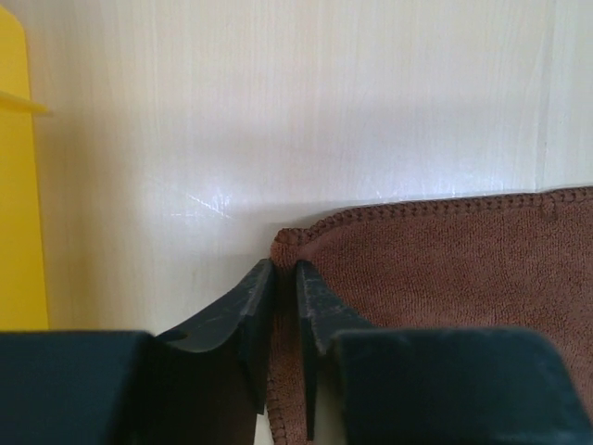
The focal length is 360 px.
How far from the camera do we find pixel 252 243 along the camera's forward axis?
0.154 metres

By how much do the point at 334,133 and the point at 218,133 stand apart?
0.159 feet

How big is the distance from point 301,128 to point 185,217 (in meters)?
0.061

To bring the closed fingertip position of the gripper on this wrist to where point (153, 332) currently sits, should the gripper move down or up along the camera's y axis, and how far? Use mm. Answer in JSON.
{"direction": "down", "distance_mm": 29}

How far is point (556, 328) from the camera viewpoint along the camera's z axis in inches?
6.11

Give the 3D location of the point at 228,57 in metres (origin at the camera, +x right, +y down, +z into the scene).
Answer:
(-0.029, -0.069, 0.147)

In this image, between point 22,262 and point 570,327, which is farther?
point 570,327

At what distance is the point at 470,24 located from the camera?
0.150m

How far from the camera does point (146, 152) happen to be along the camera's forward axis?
149 millimetres

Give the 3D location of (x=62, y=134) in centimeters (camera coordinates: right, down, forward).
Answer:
(-9.7, -3.8, 14.6)

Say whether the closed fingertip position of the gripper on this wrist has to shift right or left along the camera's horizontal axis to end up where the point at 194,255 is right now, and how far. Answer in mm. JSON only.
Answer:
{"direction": "left", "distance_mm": 39}

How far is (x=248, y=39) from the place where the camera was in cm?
14.6

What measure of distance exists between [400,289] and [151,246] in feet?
0.347

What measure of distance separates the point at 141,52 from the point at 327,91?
0.252ft

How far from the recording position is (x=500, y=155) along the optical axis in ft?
0.513

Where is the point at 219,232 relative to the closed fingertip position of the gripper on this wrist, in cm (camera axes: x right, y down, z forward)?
(-2.8, -1.4, 0.4)

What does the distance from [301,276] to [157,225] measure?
7.0cm

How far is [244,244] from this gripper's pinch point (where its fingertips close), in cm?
2.0

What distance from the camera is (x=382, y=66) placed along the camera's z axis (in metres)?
0.150

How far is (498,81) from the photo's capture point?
15.3 centimetres

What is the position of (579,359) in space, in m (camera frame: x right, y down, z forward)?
(0.123, 0.058, 0.157)

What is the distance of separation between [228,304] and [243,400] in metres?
0.027

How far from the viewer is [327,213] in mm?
155
